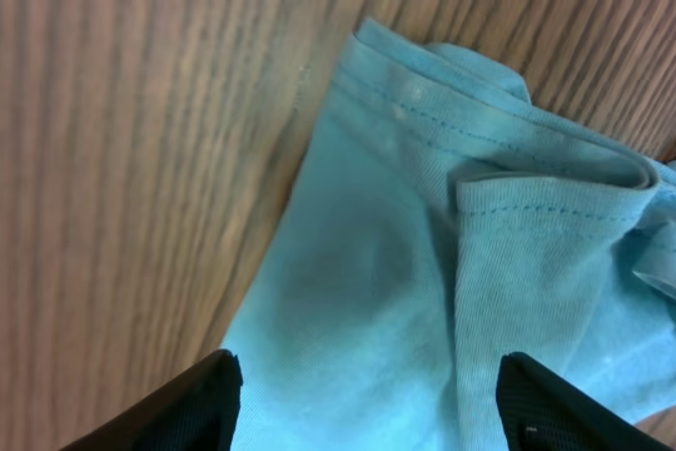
left/right + up/down from the gripper axis to the fabric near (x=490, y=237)
right 3.5 centimeters / up 1.9 centimeters
